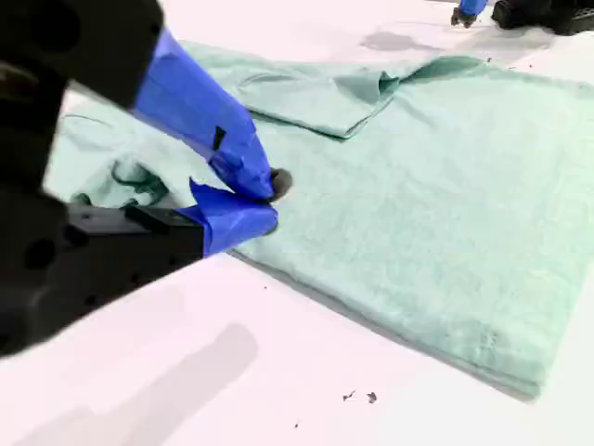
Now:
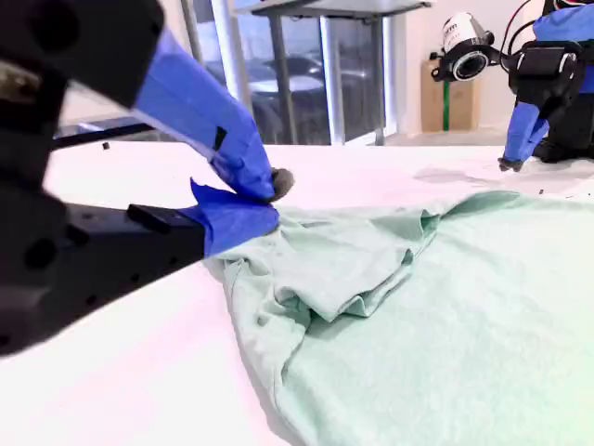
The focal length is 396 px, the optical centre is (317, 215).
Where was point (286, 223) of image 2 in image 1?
[250, 74]
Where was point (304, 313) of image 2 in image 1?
hidden
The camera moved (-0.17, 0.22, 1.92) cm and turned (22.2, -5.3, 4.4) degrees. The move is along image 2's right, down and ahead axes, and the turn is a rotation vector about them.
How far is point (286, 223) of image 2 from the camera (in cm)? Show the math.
In image 1: (250, 74)
Lens distortion: too large to triangulate
Depth by eye ≈ 22.6 cm
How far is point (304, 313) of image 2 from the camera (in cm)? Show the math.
In image 1: hidden, so can't triangulate
Depth by eye ≈ 15.3 cm
